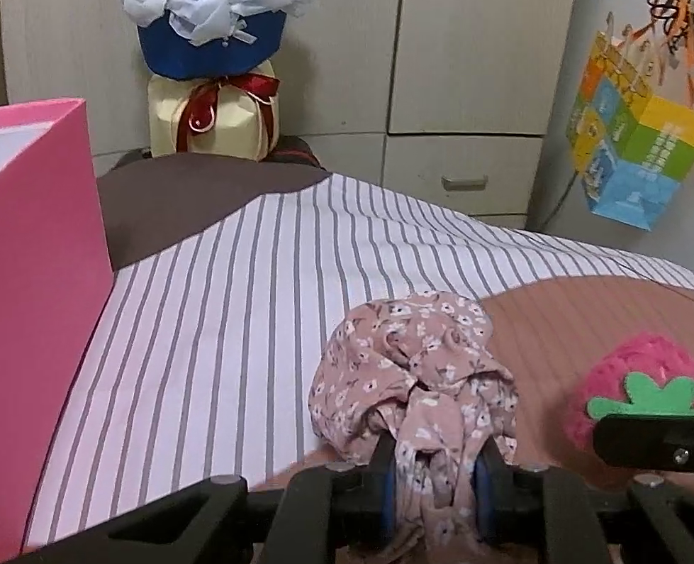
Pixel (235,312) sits 26.5 centimeters from the camera.
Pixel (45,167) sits 19.2 centimeters from the camera.
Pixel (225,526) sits 8.1 centimeters from the camera.
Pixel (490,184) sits 106.7 centimeters from the camera.
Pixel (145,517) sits 7.9 centimeters from the camera.
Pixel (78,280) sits 23.5 centimeters from the camera.
